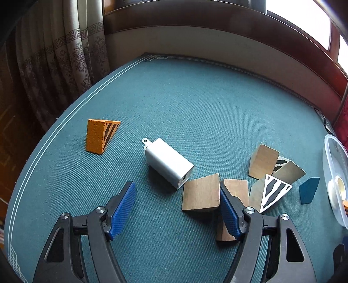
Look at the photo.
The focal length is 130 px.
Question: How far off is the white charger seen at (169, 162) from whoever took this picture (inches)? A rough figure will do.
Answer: Somewhere near 4 inches.

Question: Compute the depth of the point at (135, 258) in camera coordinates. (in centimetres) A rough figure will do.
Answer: I'd estimate 8 centimetres.

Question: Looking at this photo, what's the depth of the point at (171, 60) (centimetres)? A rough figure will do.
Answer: Its depth is about 35 centimetres.

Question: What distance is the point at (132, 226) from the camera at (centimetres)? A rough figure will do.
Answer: About 10 centimetres from the camera.

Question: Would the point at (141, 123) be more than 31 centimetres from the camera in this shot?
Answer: Nope.

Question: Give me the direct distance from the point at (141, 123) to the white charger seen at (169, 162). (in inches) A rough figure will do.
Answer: Estimated: 4 inches.

